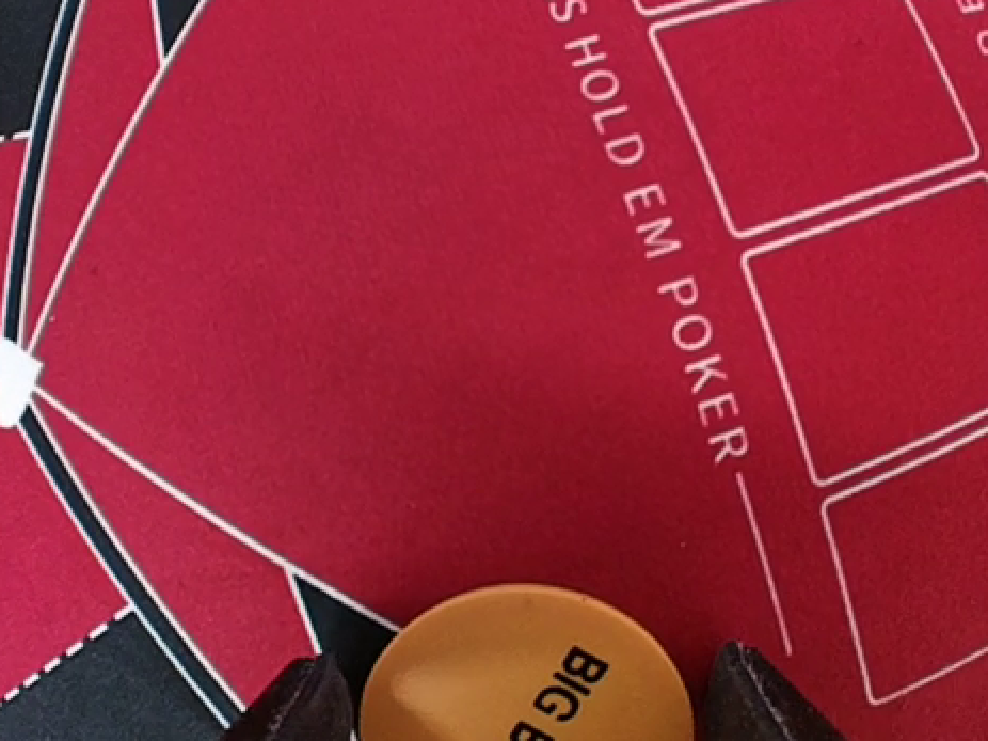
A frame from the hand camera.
* **jaws-to-orange disc translation:** Right: 0.0 centimetres, then down: 0.0 centimetres, then back: 0.4 centimetres
